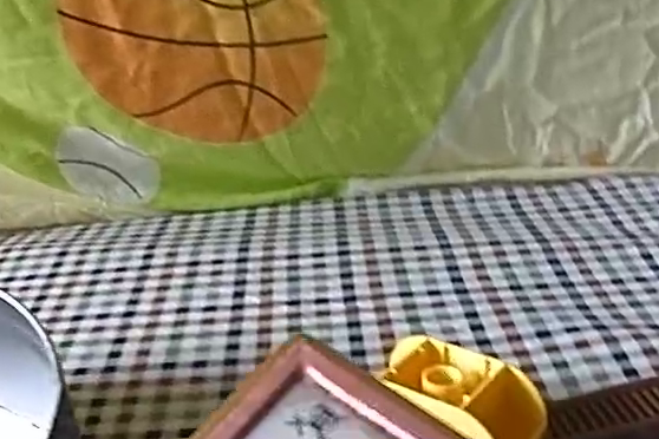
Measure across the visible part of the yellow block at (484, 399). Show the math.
True size ≈ 5.9 cm
Endpoints: (396, 341), (542, 437)
Size in pixels = √((542 − 396)² + (437 − 341)²) = 175 px
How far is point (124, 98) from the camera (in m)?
0.394
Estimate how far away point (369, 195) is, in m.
0.474
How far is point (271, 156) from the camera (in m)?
0.441
